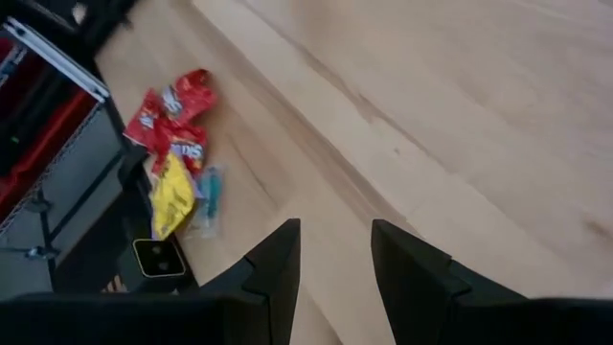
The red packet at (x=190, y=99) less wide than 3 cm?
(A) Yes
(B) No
(B) No
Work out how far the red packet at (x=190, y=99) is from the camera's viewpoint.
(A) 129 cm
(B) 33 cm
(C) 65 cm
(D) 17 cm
(B) 33 cm
